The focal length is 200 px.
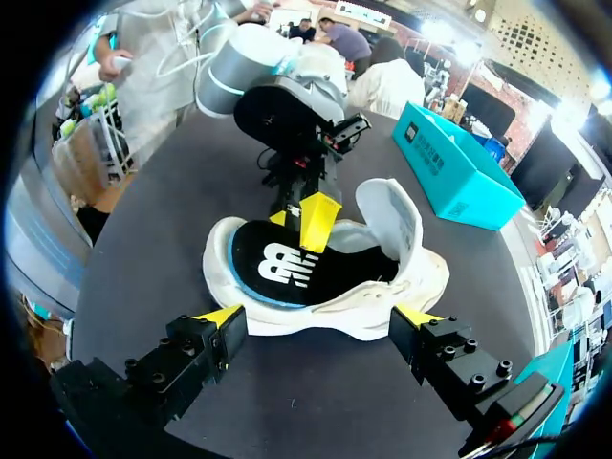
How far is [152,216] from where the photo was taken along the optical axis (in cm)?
23.6

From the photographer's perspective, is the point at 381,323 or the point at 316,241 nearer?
the point at 316,241

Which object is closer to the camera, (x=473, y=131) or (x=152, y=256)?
(x=152, y=256)

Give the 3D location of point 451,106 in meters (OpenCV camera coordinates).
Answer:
(3.399, -3.303, 3.543)

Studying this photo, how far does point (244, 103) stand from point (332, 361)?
0.890 feet

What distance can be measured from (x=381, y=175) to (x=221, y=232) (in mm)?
374

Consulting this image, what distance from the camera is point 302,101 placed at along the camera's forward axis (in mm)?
146

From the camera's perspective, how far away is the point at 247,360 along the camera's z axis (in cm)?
17.1

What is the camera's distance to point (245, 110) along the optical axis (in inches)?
5.74

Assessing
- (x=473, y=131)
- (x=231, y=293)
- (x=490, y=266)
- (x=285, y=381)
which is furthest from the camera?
(x=473, y=131)

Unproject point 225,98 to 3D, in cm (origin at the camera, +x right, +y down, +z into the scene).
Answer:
(-12.7, -18.4, 20.4)

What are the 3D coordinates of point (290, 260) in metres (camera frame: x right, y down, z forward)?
(-0.022, 0.019, 0.148)

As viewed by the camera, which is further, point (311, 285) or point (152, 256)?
point (152, 256)

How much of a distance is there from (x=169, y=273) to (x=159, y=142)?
0.629 meters

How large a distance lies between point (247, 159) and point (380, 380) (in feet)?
1.360

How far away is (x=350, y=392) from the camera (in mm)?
171

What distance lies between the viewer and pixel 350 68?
69.12 inches

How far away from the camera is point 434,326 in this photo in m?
0.070

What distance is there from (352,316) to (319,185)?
0.104 m

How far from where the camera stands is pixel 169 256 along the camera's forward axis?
21.2cm

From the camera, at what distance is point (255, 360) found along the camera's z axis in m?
0.174

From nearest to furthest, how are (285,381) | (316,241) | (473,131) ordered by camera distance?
(316,241), (285,381), (473,131)

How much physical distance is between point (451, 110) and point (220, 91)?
5.792 m
